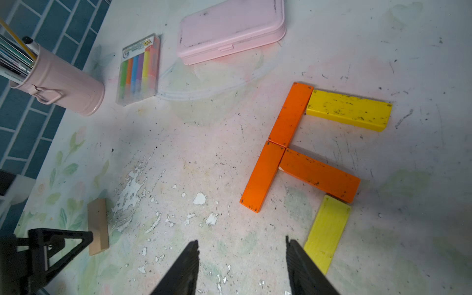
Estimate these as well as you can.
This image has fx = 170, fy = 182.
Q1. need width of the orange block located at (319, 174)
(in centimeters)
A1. 3.0 cm

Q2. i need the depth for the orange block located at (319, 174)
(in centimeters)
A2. 20.5 cm

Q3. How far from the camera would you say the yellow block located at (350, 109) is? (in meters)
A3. 0.208 m

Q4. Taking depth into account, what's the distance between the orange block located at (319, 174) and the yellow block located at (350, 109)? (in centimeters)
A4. 8.6 cm

